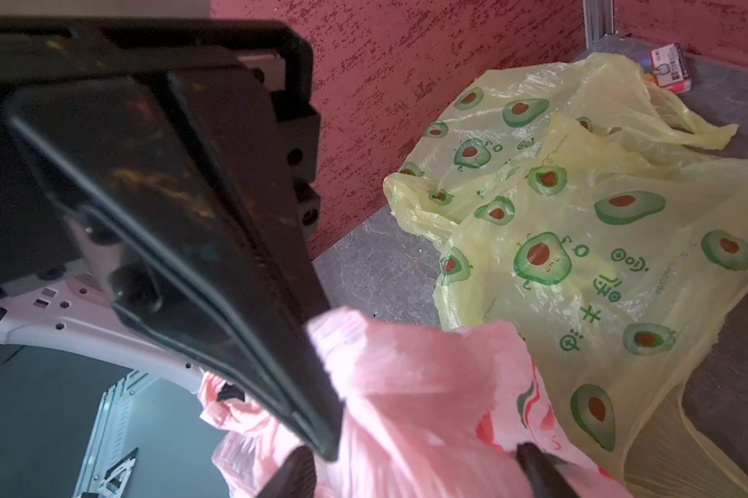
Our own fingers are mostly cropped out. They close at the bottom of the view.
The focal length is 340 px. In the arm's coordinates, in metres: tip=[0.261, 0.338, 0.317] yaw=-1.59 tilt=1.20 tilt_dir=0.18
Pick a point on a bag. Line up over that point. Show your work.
Bag: at (604, 237)
Where the gripper would land: (410, 467)
Gap right in the image ≈ 0.118 m
Gap up in the image ≈ 0.249 m
Image right, in the arm's axes = (cos(yaw), sin(yaw)) = (cos(-1.59), sin(-1.59)) = (-0.019, -1.000)
Image up, in the arm's axes = (-sin(yaw), cos(yaw)) = (1.000, -0.019)
Move = gap right × image right + gap up × image up = 0.118 × (-0.019, -1.000) + 0.249 × (1.000, -0.019) = (0.247, -0.123) m
Target = tip + move = (0.261, 0.338) + (0.247, -0.123) = (0.508, 0.215) m
Length of the move = √(0.247² + (-0.123)²) = 0.276 m
Lined up before the move (within 0.02 m)? 0.276 ≥ 0.02, so no
